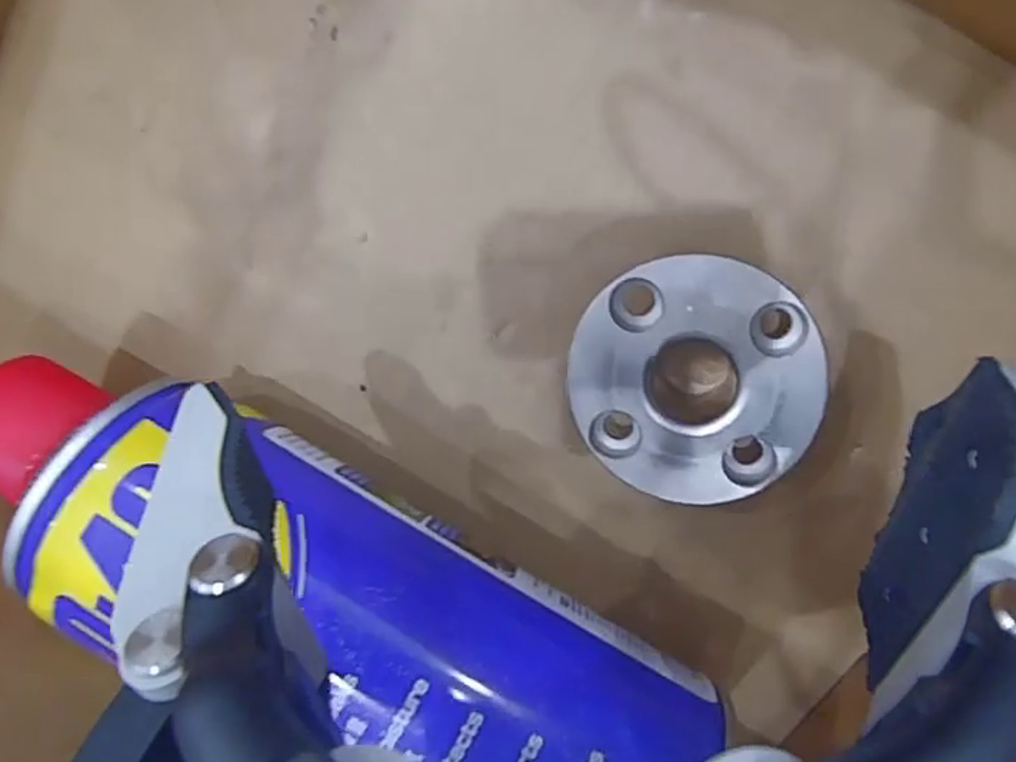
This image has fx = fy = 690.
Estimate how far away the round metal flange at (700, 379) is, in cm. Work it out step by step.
Actual size ≈ 5.6 cm
Endpoints: (568, 379), (828, 379)
Size in the image = 828 − 568 = 260 px
Distance = focal length × actual size ÷ size in the image = 690 × 5.6 ÷ 260 = 14.9 cm
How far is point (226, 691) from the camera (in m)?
0.072
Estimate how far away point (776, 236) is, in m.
0.160
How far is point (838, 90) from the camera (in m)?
0.150
